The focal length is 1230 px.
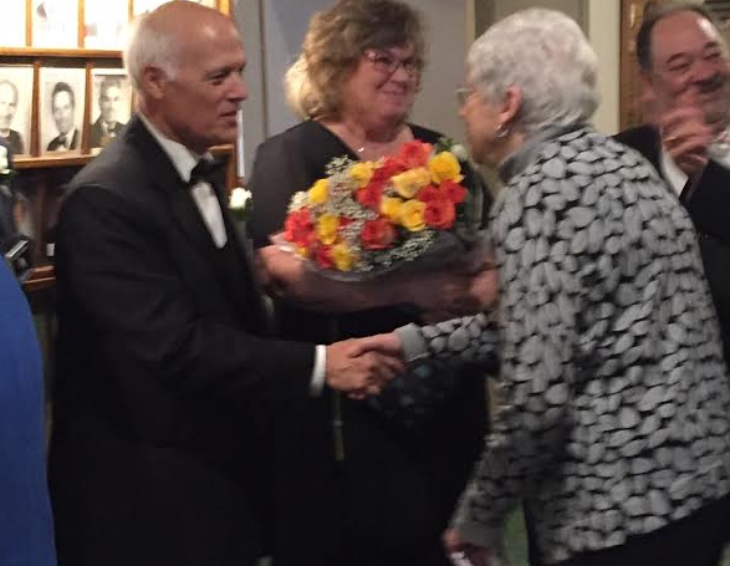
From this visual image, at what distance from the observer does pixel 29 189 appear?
409 cm

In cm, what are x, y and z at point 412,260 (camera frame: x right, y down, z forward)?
(9, -4, 234)

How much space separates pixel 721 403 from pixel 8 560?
4.87ft

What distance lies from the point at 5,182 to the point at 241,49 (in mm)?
541

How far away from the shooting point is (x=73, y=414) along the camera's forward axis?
224 centimetres

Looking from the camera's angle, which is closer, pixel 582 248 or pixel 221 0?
pixel 582 248

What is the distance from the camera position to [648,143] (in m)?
2.82

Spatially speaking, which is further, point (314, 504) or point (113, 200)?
point (314, 504)

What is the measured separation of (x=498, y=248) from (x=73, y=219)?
746 millimetres

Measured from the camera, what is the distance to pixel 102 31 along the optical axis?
427 centimetres

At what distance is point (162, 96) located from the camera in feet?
7.64

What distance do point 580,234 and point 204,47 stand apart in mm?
817

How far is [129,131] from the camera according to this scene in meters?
2.31

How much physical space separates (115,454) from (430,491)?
0.82 meters

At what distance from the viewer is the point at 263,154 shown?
285cm

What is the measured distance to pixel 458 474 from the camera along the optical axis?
2.78m

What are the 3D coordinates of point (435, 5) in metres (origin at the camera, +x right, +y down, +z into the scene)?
(0.33, -1.30, 5.79)

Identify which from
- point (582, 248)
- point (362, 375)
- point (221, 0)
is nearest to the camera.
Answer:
point (582, 248)

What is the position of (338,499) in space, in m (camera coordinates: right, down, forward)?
(-0.06, 0.48, 2.70)

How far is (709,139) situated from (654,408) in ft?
2.59

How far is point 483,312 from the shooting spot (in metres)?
2.57

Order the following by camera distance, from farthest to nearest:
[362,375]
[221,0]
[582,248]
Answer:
[221,0] → [362,375] → [582,248]

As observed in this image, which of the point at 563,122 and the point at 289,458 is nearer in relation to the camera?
the point at 563,122
